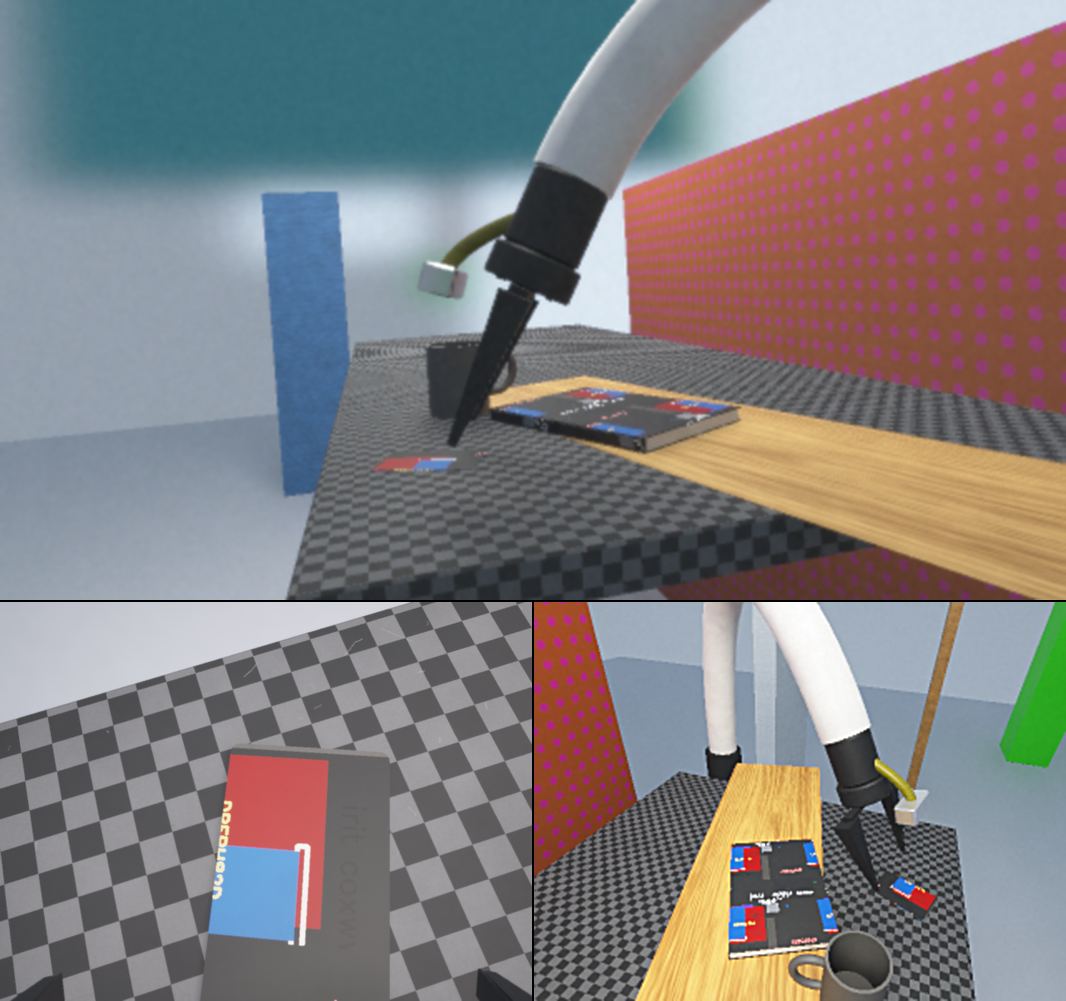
Question: the depth at the card located at <301, 878>?
Options: 0.034 m | 0.129 m | 0.066 m
Answer: 0.129 m

Question: Find the distance between the spot at <63, 679> and the camera.
Options: 1.057 m | 0.625 m
Answer: 1.057 m

Question: Work out how far the spot at <275, 773> is from the card located at <301, 878>.
Options: 0.036 m | 0.068 m | 0.019 m | 0.129 m
Answer: 0.036 m

Question: How far back from the lens is the spot at <452, 720>?
Options: 0.078 m | 0.144 m
Answer: 0.144 m

Question: Please tell me the depth of the spot at <114, 891> as seen from the camera.
Options: 0.080 m | 0.132 m | 0.217 m
Answer: 0.132 m

